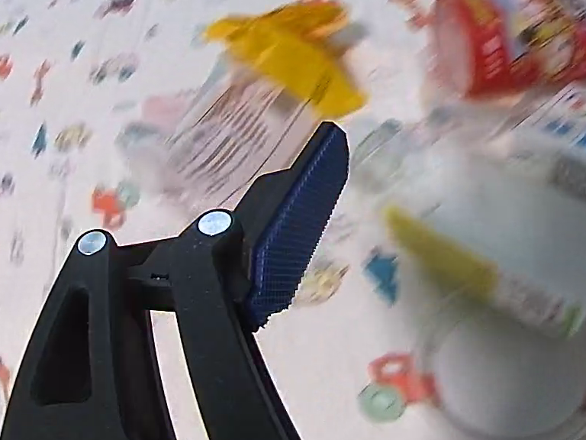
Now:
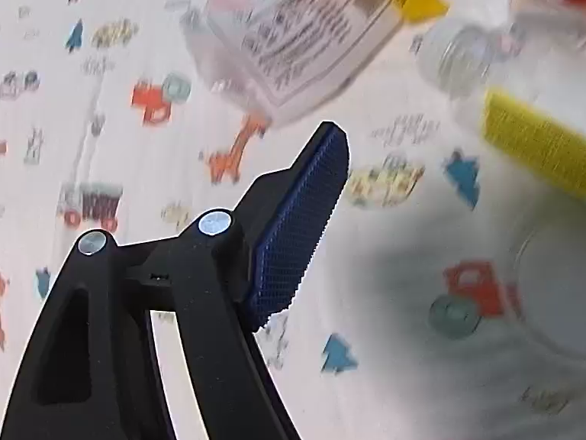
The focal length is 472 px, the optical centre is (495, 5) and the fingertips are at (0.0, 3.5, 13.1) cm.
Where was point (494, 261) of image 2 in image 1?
[415, 354]
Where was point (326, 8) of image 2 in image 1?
[245, 117]
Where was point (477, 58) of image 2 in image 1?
[392, 154]
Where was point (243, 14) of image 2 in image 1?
[169, 130]
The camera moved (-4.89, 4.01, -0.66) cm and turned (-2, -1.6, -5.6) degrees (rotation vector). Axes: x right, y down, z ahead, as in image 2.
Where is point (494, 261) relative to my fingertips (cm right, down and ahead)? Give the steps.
Same point in image 1: (415, 354)
Lens distortion: too large to triangulate
Estimated depth: about 19.1 cm
Right of the camera: about 0.0 cm
Down from the camera: about 11.6 cm
From the fingertips = (right, down, depth) - fingertips = (0.0, 11.6, 19.1) - (0.0, 3.5, 13.1) = (0.0, 8.1, 6.0) cm
Between the fingers? no
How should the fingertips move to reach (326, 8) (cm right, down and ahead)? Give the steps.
Same point in image 1: (245, 117)
Lens distortion: too large to triangulate
Estimated depth: about 24.8 cm
Right of the camera: about -9.3 cm
Down from the camera: about 0.2 cm
From the fingertips = (right, down, depth) - fingertips = (-9.3, 0.2, 24.8) - (0.0, 3.5, 13.1) = (-9.3, -3.3, 11.7) cm
Between the fingers? no
